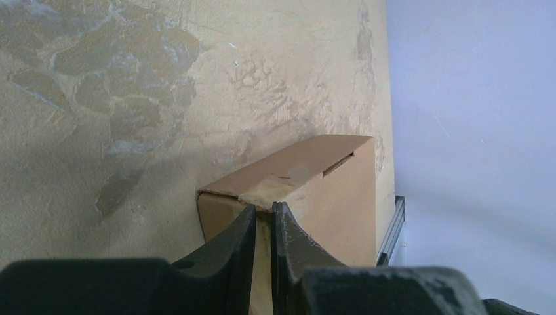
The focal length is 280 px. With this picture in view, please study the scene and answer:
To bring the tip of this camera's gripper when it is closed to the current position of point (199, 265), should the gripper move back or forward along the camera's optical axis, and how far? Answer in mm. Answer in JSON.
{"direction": "back", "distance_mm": 77}

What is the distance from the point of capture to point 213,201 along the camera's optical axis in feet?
0.571

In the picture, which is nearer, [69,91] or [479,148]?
[69,91]

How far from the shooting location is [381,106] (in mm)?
540

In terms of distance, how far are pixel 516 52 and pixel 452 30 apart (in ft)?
0.378

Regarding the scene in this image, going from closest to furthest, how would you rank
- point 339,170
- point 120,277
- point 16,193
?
point 120,277 → point 16,193 → point 339,170

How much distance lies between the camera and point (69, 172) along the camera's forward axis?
125 mm

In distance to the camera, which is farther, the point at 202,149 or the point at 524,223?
the point at 524,223

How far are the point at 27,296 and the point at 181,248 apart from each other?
0.155 m

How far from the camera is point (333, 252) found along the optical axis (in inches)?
8.60

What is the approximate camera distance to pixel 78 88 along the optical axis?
0.126 meters

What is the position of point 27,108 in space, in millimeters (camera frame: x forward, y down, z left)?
(112, -21, 103)

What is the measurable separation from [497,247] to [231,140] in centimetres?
73.6

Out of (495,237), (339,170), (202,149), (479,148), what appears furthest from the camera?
(495,237)

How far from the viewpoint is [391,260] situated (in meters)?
0.646

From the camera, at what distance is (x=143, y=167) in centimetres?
15.3

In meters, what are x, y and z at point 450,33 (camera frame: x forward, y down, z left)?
(0.540, -0.245, -0.325)

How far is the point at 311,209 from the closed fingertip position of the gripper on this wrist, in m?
0.043

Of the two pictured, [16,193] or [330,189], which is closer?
[16,193]

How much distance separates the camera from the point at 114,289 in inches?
1.27

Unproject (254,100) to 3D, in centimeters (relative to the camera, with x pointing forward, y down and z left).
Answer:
(22.8, -4.8, 2.3)

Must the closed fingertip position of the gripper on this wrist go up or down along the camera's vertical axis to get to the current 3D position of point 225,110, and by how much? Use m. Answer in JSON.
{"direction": "up", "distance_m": 0.060}

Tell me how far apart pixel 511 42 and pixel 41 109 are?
2.184 ft

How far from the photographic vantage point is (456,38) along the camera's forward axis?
53.9 centimetres

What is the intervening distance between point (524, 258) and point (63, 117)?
85.7 cm

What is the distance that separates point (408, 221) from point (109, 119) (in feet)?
2.535

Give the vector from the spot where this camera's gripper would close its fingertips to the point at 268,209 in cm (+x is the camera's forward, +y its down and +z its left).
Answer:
(0.1, 0.2, -0.1)
